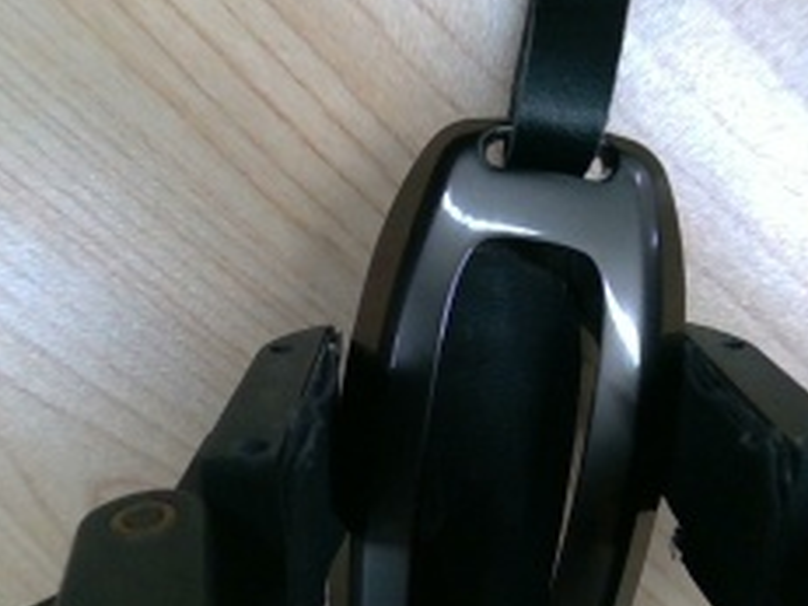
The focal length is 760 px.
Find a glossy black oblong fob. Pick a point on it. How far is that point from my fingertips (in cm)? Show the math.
Where the fingertips would meet: at (492, 383), depth ≈ 11.2 cm
Glossy black oblong fob: at (501, 450), depth ≈ 8.2 cm
Ahead = object depth − fingertip depth = 8.2 − 11.2 = -3.0 cm
Right of the fingertips ≈ -0.1 cm
Down from the fingertips ≈ 0.5 cm
Straight-line distance = √(ahead² + right² + down²) = √((-3.0)² + (-0.1)² + 0.5²) = 3.0 cm
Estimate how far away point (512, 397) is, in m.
0.082
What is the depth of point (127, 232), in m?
0.120
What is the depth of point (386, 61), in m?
0.113
